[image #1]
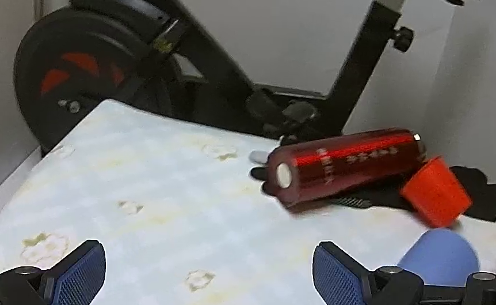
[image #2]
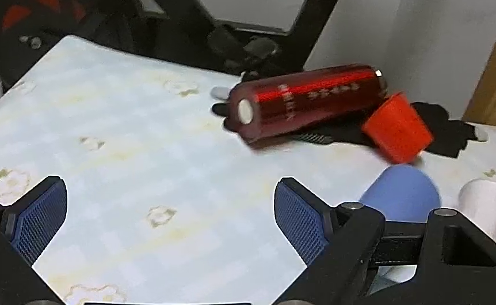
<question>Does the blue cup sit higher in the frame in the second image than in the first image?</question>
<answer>Yes</answer>
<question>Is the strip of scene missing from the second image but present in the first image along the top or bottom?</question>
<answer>Top</answer>
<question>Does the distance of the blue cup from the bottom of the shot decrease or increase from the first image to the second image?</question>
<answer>Increase</answer>
